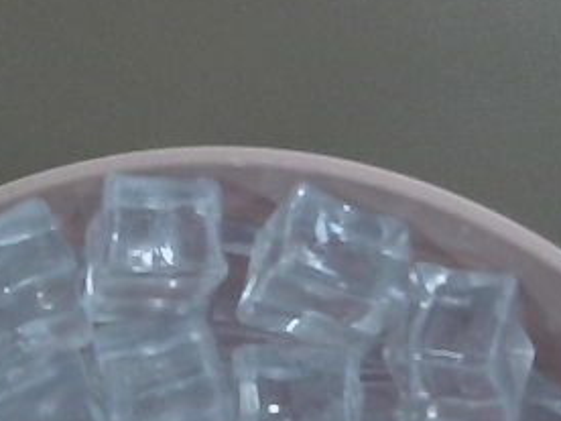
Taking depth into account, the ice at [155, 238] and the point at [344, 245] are 3.3 centimetres apart.
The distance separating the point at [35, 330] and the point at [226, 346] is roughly 3.3 centimetres.
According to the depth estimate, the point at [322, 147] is 26.9 centimetres from the camera.
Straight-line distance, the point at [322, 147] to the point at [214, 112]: 3.3 centimetres.
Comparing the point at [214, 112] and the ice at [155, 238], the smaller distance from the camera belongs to the ice at [155, 238].
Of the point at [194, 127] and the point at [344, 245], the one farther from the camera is the point at [194, 127].
